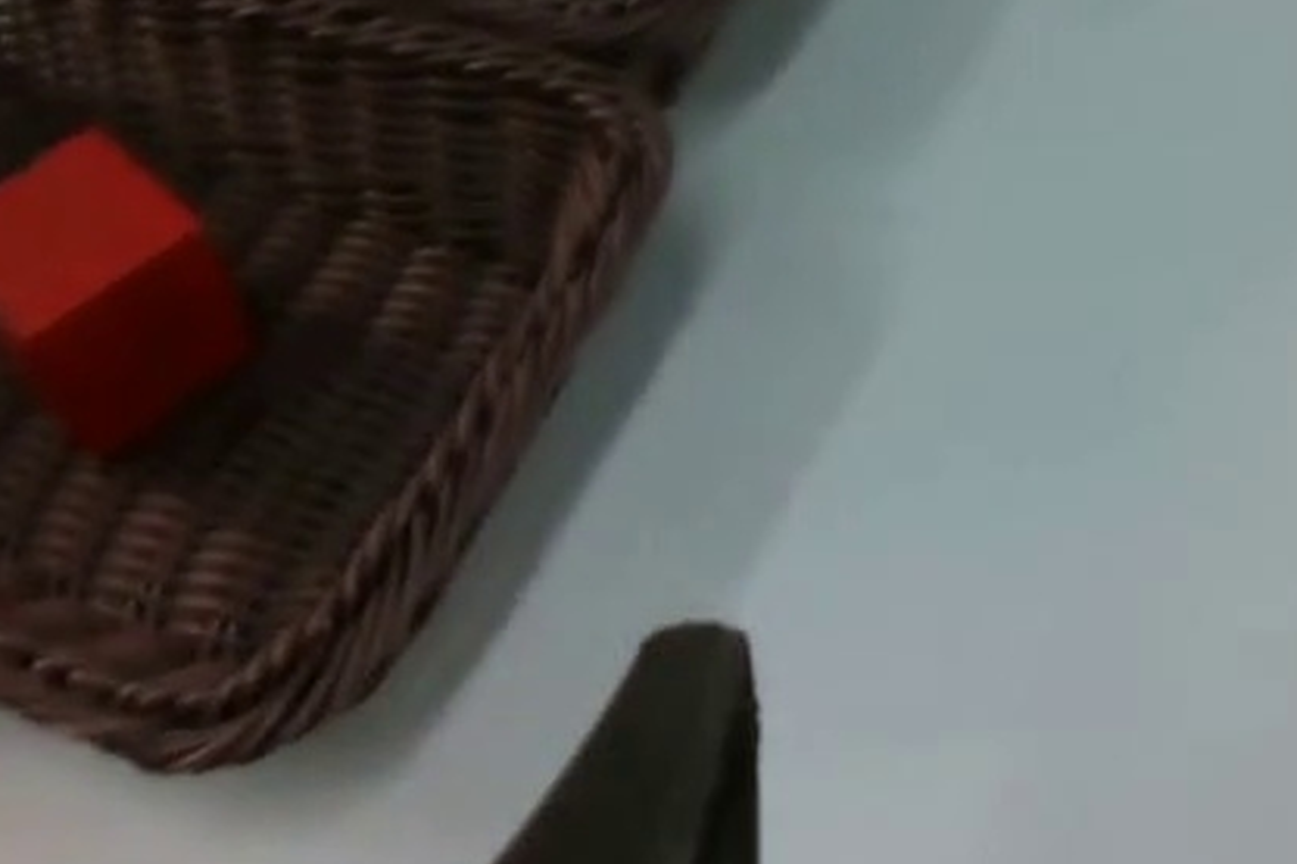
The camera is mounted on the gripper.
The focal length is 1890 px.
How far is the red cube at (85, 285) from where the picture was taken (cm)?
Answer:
44.1 centimeters
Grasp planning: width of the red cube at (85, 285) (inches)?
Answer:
2.0 inches
